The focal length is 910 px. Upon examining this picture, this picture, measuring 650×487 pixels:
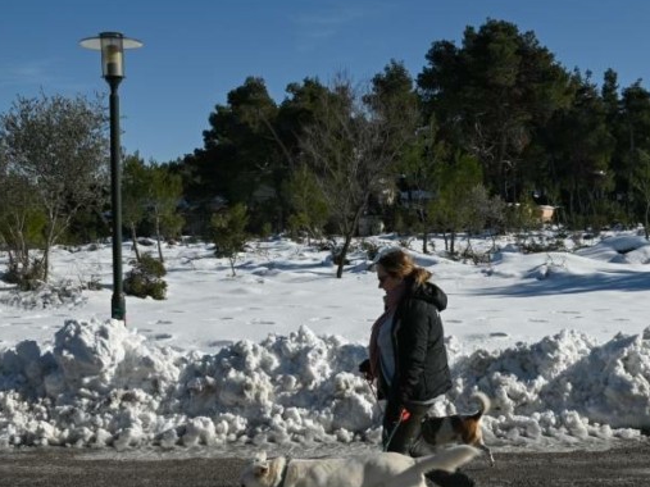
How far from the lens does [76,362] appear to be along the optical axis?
9784 millimetres

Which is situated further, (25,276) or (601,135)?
(601,135)

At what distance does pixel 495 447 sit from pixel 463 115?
3642cm

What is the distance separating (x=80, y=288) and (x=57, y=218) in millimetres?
3957

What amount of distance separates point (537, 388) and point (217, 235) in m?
21.0

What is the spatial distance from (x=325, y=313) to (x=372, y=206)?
2487 centimetres

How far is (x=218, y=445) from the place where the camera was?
856 cm

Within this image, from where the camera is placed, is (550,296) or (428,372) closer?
(428,372)

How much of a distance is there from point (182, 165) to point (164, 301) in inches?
1325

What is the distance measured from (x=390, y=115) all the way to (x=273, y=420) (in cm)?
2045

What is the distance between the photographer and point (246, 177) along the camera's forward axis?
4387 cm

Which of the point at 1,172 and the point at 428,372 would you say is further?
the point at 1,172

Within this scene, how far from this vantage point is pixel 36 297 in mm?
18638

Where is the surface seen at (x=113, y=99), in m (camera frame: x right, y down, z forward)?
(-2.72, -1.86, 12.29)

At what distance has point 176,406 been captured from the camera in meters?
9.51

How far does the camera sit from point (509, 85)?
41563mm

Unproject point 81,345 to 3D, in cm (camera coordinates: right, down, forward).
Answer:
(-256, 109, 990)

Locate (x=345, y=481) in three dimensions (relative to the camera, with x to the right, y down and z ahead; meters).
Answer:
(0.12, 1.38, 5.20)

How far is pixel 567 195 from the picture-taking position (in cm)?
4974

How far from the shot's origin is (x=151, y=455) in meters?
8.31

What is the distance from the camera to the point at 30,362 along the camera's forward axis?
33.0 feet

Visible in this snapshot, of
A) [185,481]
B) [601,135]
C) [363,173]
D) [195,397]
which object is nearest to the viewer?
[185,481]

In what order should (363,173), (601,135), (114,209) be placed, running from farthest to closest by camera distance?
(601,135), (363,173), (114,209)
